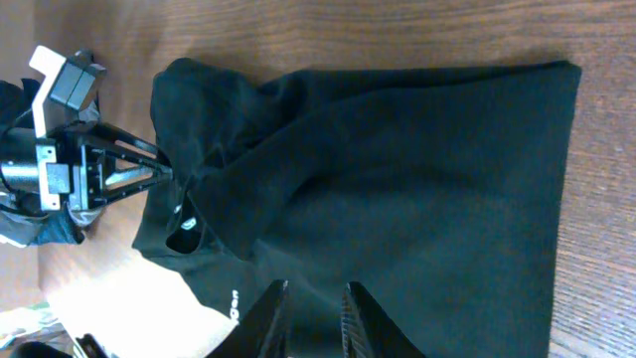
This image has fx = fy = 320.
- the black garment at (370,177) fingertip range: 12.3 cm
